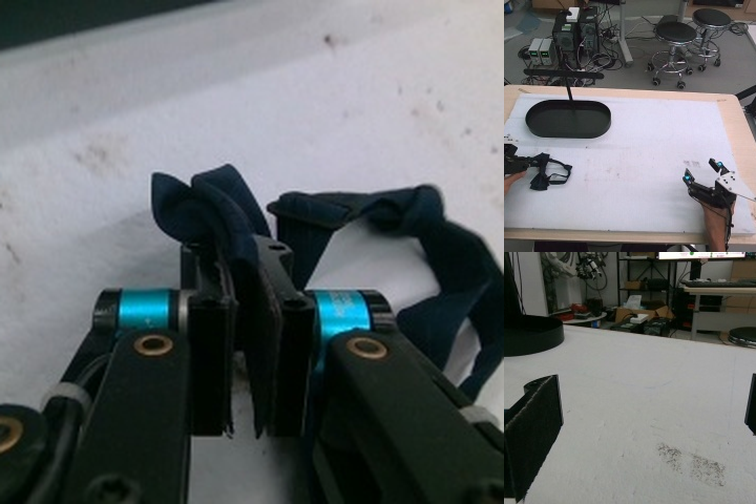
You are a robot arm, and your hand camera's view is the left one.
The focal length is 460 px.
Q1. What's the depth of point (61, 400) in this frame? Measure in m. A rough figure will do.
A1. Maybe 0.06 m.

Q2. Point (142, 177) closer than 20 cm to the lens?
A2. Yes.

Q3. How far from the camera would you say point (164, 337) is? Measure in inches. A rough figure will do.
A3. Roughly 3 in.

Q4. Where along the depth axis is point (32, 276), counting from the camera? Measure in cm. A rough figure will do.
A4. Roughly 12 cm.

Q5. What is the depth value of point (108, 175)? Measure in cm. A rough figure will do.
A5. It's roughly 14 cm from the lens.

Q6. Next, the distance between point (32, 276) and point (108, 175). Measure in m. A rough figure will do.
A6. Approximately 0.04 m.

